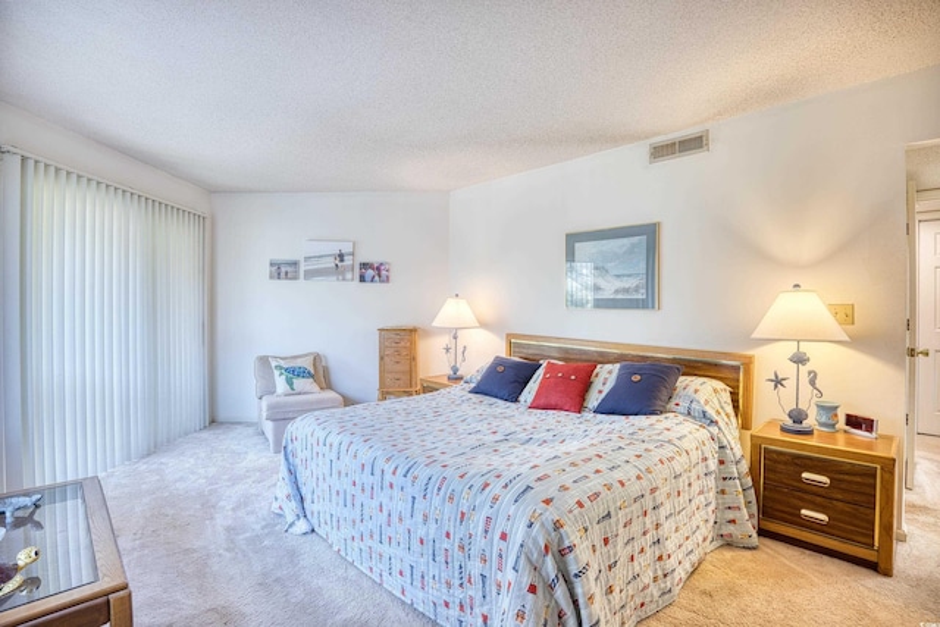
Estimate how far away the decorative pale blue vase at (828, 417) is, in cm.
252.3
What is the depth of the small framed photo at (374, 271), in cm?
500.0
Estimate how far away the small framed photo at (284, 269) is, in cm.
500.8
